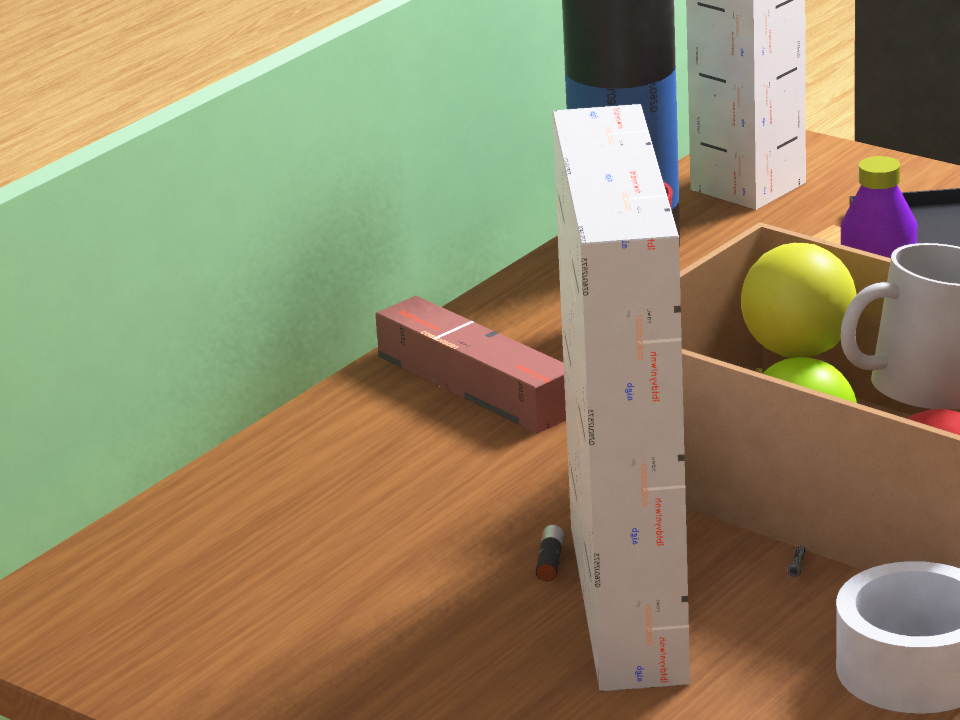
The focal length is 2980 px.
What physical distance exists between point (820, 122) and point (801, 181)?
2349 mm

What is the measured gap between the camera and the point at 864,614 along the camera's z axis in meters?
1.870

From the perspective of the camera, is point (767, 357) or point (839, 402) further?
point (767, 357)

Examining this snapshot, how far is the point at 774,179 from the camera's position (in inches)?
97.85

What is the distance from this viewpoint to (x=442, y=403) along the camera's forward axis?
7.237 ft

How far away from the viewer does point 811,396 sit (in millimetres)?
1936

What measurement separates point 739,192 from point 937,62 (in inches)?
14.42

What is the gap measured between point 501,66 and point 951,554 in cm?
71.4

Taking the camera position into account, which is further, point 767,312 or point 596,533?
point 767,312

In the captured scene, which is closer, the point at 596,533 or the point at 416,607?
the point at 596,533

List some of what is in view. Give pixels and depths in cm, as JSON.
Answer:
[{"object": "mug", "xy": [914, 327], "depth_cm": 197.5}, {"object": "bolt", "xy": [796, 562], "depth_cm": 196.2}]

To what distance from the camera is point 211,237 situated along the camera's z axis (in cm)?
221.2

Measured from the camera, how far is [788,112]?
2473 mm

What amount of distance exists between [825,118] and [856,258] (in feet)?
9.065

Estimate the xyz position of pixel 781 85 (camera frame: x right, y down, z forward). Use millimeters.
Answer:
(249, -226, 2455)

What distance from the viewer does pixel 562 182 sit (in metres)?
1.841

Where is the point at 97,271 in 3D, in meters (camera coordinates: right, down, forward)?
(-0.272, -0.063, 2.121)

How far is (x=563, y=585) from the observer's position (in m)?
1.970
